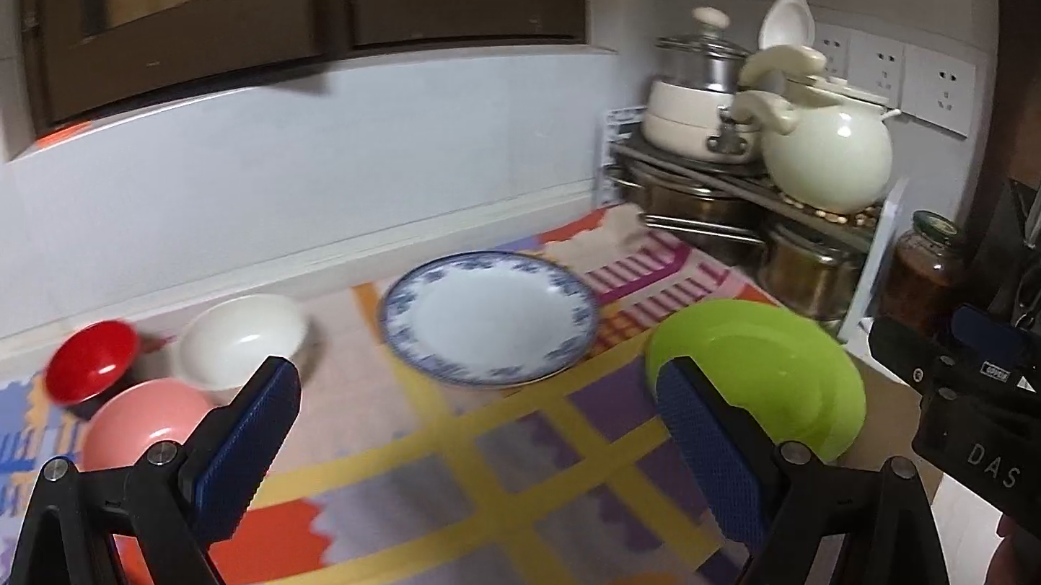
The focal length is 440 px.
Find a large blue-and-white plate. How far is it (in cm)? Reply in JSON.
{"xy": [469, 319], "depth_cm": 43.3}
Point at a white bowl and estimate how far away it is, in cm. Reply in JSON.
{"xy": [229, 342], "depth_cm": 36.8}
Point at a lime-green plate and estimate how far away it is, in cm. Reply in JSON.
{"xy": [770, 361], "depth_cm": 34.2}
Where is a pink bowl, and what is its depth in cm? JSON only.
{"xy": [160, 410], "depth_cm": 26.6}
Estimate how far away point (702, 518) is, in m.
0.222
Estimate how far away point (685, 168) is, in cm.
47.0
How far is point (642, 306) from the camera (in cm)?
44.4
